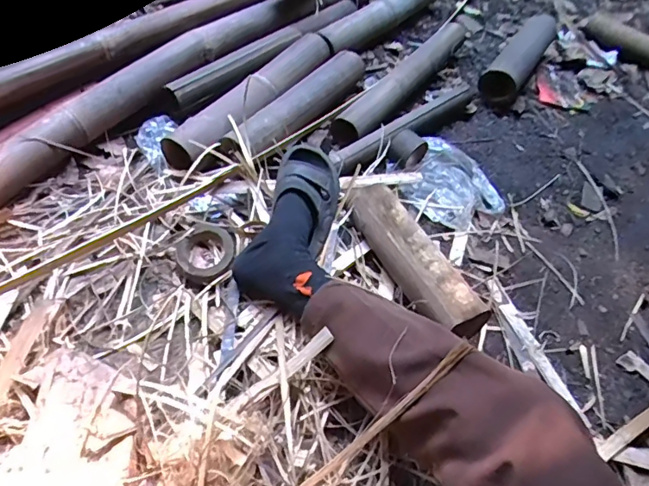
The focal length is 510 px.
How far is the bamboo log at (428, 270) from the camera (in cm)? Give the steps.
Edge pixels: (354, 189), (475, 334)
Real size ≈ 29.6 cm
Apparent size = sqrt((475 - 354)^2 + (334 - 189)^2) = 189 px
Distance = focal length * real size / apparent size = 510 * 29.6 / 189 = 79.9 cm
